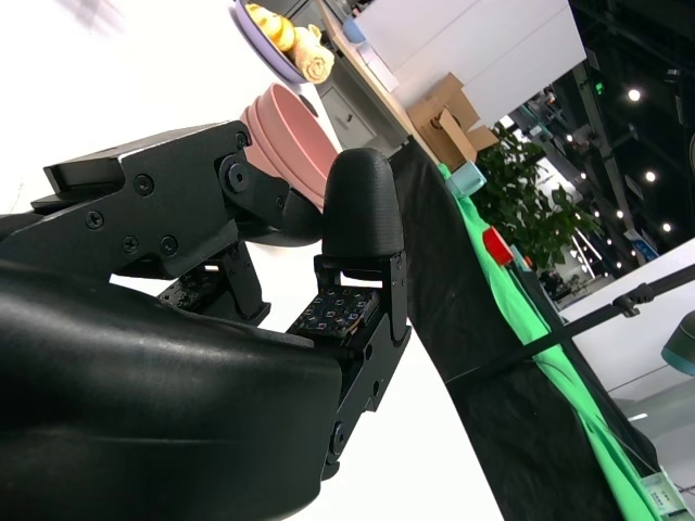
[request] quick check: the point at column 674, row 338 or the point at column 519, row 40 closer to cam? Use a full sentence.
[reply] Looking at the point at column 674, row 338 and the point at column 519, row 40, what sits nearer the lens is the point at column 674, row 338.
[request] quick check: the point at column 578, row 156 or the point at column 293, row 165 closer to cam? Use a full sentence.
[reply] Looking at the point at column 578, row 156 and the point at column 293, row 165, what sits nearer the lens is the point at column 293, row 165.
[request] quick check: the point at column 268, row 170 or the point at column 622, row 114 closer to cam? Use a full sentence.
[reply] Looking at the point at column 268, row 170 and the point at column 622, row 114, what sits nearer the lens is the point at column 268, row 170.
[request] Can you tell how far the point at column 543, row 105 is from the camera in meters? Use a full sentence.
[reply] From where the picture was taken, the point at column 543, row 105 is about 4.38 m away.
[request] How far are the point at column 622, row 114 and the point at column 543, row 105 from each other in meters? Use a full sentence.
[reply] The point at column 622, row 114 and the point at column 543, row 105 sit about 0.80 m from each other.
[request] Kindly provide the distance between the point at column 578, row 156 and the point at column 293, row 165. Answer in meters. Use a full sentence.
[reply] Going straight from the point at column 578, row 156 to the point at column 293, row 165 covers 4.94 m.
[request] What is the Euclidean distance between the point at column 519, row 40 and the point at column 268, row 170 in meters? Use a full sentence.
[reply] The 3D distance between the point at column 519, row 40 and the point at column 268, row 170 comes to 2.29 m.
